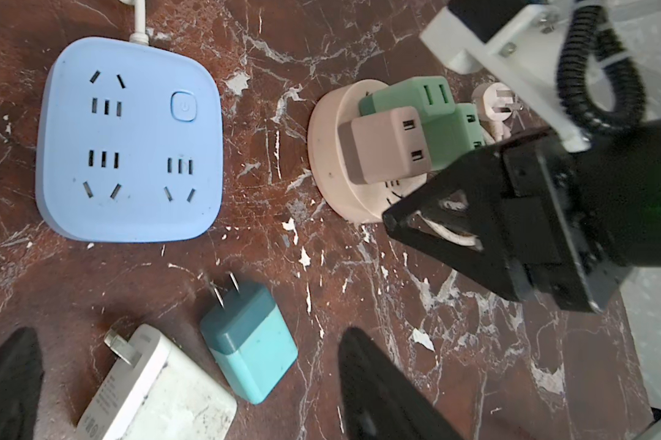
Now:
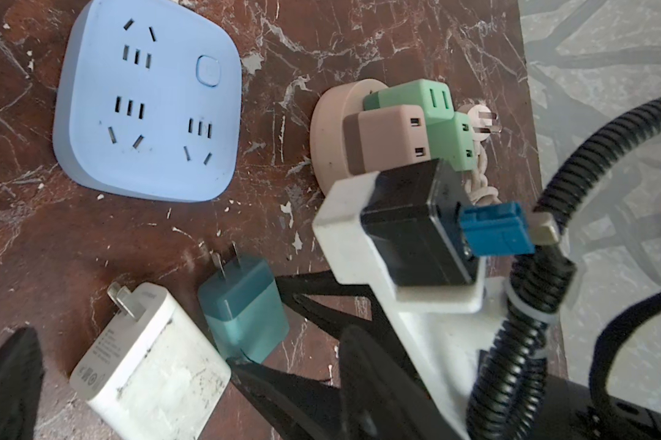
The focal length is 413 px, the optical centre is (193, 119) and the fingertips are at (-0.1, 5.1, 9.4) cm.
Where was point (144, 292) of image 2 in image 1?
[141, 335]
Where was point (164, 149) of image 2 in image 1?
[143, 194]
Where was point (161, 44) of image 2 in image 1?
[131, 89]
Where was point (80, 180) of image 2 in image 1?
[66, 234]
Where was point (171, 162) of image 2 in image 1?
[152, 205]
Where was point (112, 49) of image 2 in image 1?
[80, 105]
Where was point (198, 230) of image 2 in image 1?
[196, 262]
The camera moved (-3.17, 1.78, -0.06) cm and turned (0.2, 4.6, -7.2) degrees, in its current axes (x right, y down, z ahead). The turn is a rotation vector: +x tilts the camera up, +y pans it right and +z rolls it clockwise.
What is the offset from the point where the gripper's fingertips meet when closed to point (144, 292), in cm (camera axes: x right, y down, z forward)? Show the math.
In image 1: (141, 335)
Lens distortion: small
Without the rotation = (141, 335) rotated by (-0.2, -4.6, 7.2) degrees = (79, 330)
Disparity in x = 79 − 144 = -65 px
Pixels from centre = 79 − 193 = -114 px
Depth = (focal length × move right − pixels from centre × move ahead) ÷ disparity = (413 × (-3.17) − (-114) × (-0.06)) ÷ (-65) = (-1309.21 − 6.84) ÷ (-65) = -1316.05 ÷ (-65) = 20.2 cm
Right of the camera ≈ -2.4 cm
Down from the camera ≈ 8.0 cm
Offset = (right, down, depth) − fingertips = (-2.4, 8.0, 20.2) − (-0.1, 5.1, 9.4) = (-2.3, 2.9, 10.8) cm
Would closing now pinch that exact spot? no
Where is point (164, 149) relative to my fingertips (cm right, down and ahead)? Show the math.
In image 1: (143, 194)
Lens distortion: small
Without the rotation = (143, 194) rotated by (-0.2, -4.6, 7.2) degrees = (100, 187)
Disparity in x = 100 − 164 = -64 px
Pixels from centre = 100 − 193 = -93 px
Depth = (focal length × move right − pixels from centre × move ahead) ÷ disparity = (413 × (-3.17) − (-93) × (-0.06)) ÷ (-64) = (-1309.21 − 5.58) ÷ (-64) = -1314.79 ÷ (-64) = 20.5 cm
Right of the camera = (x − centre x) × depth ÷ focal length = (164 − 193) × 20.5 ÷ 413 = -1.4 cm
Down from the camera = (y − centre y) × depth ÷ focal length = (149 − 119) × 20.5 ÷ 413 = 1.5 cm
Offset = (right, down, depth) − fingertips = (-1.4, 1.5, 20.5) − (-0.1, 5.1, 9.4) = (-1.3, -3.6, 11.1) cm
Would closing now pinch that exact spot? no
